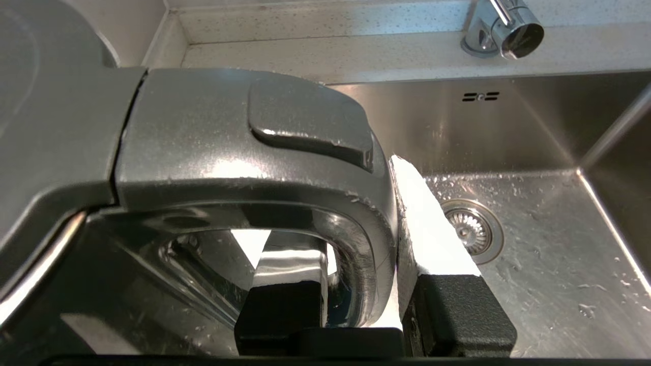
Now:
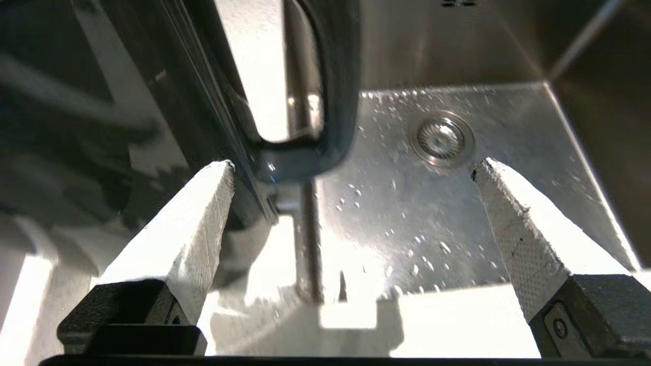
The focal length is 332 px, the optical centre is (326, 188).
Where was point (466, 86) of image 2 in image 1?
[491, 173]
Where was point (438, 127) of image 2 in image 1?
[462, 218]
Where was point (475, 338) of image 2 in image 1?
out of view
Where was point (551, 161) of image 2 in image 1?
[592, 260]
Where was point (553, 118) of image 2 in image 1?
[590, 209]
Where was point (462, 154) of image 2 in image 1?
[489, 249]
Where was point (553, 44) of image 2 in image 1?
[584, 134]
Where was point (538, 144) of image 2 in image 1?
[576, 239]
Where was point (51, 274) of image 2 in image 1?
out of view
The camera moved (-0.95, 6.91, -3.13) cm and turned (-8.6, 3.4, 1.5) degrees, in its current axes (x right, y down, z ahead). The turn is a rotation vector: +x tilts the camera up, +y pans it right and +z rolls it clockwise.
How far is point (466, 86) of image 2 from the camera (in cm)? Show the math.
Match in image 1: (491, 173)
Lens distortion: small
Corrected for the turn = (491, 173) rotated by (8.6, -3.4, -1.5) degrees = (469, 119)
Parallax in y = 119 − 86 = 33 px
Pixels from centre = 119 − 188 = -69 px
Depth = (focal length × move down − pixels from centre × move ahead) / parallax = (332 × 6.91 − (-69) × (-3.13)) / 33 = (2294.12 − 215.97) / 33 = 2078.15 / 33 = 63.0 cm
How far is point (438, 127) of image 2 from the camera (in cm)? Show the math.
Match in image 1: (462, 218)
Lens distortion: small
Corrected for the turn = (462, 218) rotated by (8.6, -3.4, -1.5) degrees = (439, 165)
Parallax in y = 165 − 127 = 38 px
Pixels from centre = 165 − 188 = -23 px
Depth = (focal length × move down − pixels from centre × move ahead) / parallax = (332 × 6.91 − (-23) × (-3.13)) / 38 = (2294.12 − 71.99) / 38 = 2222.13 / 38 = 58.5 cm
